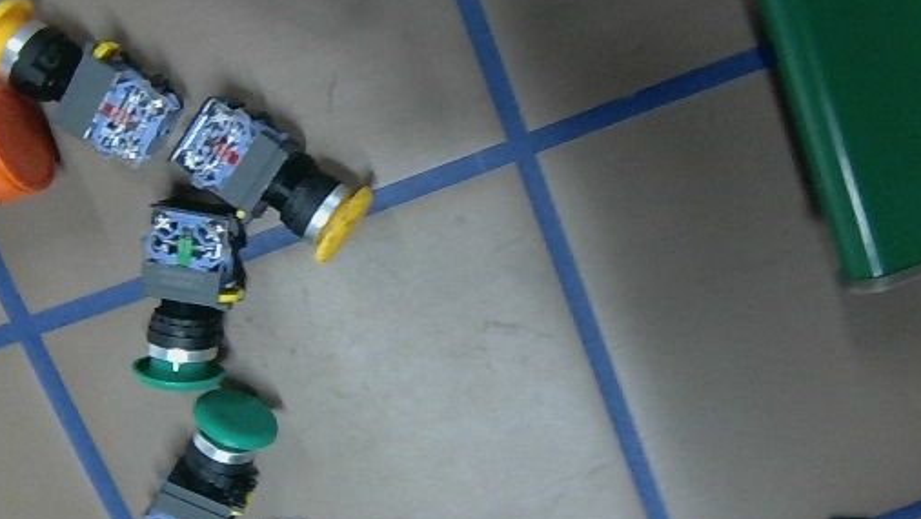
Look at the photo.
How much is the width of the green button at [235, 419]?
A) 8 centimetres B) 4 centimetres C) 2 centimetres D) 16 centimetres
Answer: B)
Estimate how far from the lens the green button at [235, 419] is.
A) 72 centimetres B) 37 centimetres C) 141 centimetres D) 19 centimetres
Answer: B)
